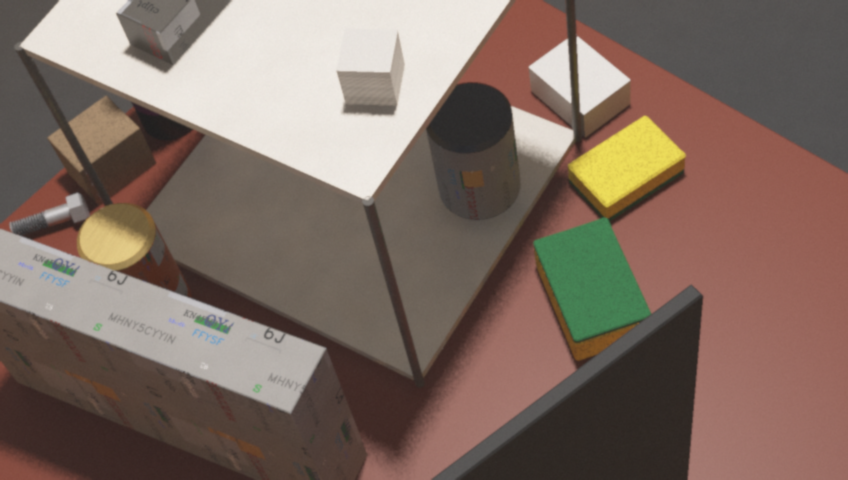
Tell me which of the sponge at (590,286) and the block at (371,66) sits nearer to the lens. Answer in JSON.
Answer:
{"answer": "block"}
distance camera the box at (105,148)
In centimetres, please. Answer in JSON.
Answer:
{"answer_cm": 128.9}
which one closer to camera, the point at (263,164) or the point at (314,429)? Answer in JSON.
Answer:
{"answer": "point at (314,429)"}
